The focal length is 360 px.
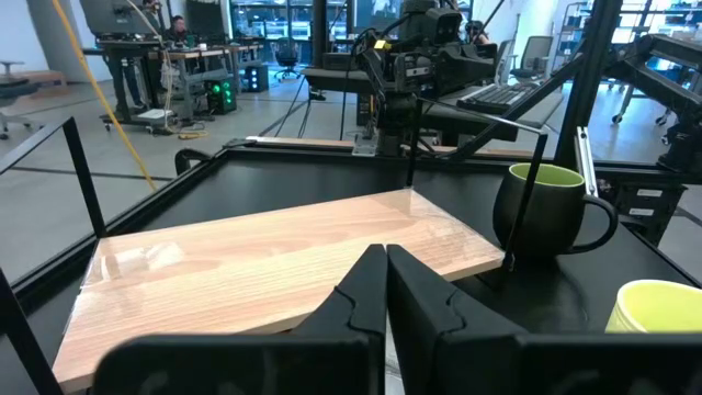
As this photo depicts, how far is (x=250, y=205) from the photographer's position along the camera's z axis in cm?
57.4

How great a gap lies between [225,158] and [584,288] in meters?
0.69

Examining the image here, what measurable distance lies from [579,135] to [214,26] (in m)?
4.81

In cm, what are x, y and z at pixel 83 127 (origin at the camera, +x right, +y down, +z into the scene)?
(-325.3, -88.4, 423.7)

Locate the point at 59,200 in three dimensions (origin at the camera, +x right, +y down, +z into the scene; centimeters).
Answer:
(-212.7, -0.7, 254.2)

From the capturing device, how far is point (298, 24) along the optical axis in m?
4.69

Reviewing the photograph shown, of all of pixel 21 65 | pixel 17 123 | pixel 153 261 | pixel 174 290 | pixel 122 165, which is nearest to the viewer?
pixel 174 290

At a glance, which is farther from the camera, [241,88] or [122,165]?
[241,88]

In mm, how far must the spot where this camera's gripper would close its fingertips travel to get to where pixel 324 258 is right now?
269

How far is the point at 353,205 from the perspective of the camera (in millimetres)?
484

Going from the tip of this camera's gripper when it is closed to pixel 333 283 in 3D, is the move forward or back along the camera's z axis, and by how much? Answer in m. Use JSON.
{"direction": "forward", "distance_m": 0.226}

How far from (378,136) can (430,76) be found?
244mm

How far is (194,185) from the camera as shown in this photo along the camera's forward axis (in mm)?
638

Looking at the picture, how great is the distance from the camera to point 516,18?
13.055ft

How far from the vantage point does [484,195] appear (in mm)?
626

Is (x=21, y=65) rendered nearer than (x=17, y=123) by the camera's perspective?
No

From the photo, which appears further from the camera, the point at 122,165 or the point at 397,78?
the point at 122,165

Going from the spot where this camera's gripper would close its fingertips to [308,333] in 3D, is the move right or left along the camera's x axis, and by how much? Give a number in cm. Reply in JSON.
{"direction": "left", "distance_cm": 1.7}

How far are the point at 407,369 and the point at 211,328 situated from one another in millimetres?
243

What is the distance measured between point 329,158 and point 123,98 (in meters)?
4.20

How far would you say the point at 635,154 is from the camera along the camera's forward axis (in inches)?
123.68

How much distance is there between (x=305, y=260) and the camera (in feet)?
1.21

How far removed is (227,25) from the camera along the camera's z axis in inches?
179.38

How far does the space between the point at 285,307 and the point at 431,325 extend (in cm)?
26.2

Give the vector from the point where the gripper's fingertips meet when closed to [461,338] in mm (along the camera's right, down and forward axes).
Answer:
(6, 2, -56)

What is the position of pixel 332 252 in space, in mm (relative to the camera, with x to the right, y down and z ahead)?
(-22, 55, 382)

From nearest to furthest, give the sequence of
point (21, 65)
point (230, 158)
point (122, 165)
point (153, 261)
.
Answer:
point (153, 261) < point (230, 158) < point (122, 165) < point (21, 65)
